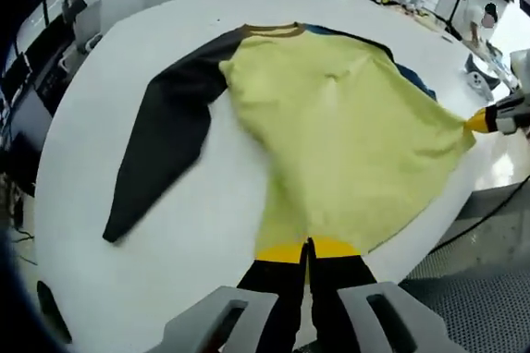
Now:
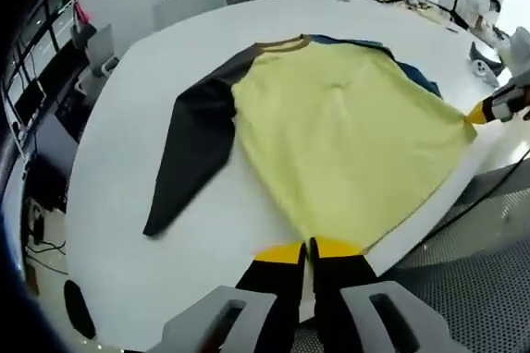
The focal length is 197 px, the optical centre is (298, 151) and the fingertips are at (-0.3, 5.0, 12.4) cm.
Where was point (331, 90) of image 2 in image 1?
[325, 80]
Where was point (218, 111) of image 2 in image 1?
[196, 94]
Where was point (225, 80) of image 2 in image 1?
[209, 59]
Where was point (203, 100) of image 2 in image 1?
[180, 81]
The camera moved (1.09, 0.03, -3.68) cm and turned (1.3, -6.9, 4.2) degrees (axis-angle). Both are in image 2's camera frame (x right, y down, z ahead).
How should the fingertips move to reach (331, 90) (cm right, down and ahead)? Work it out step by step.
In image 1: (325, 80)
Lens distortion: small
Without the rotation = (325, 80) rotated by (-1.3, 6.9, -4.2) degrees = (344, 81)
Disparity in x = 344 - 331 = 13 px
Pixels from centre = 344 - 298 = 46 px
Depth = (focal length · move right - pixels from centre · move ahead) / disparity = (197 · 1.09 - 46 · (-3.68)) / 13 = (214.73 - (-169.28)) / 13 = 384.01 / 13 = 29.5 cm
Right of the camera ≈ 5.2 cm
Down from the camera ≈ -9.6 cm
From the fingertips = (right, down, depth) - fingertips = (5.2, -9.6, 29.5) - (-0.3, 5.0, 12.4) = (5.5, -14.6, 17.1) cm
If I closed now, would that point be between the fingertips? no
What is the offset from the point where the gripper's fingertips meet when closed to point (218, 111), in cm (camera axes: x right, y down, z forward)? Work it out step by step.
In image 1: (196, 94)
Lens distortion: too large to triangulate
Depth ≈ 26.5 cm
Right of the camera ≈ -11.6 cm
Down from the camera ≈ -5.8 cm
From the fingertips = (right, down, depth) - fingertips = (-11.6, -5.8, 26.5) - (-0.3, 5.0, 12.4) = (-11.3, -10.8, 14.1) cm
If I closed now, would that point be between the fingertips? no
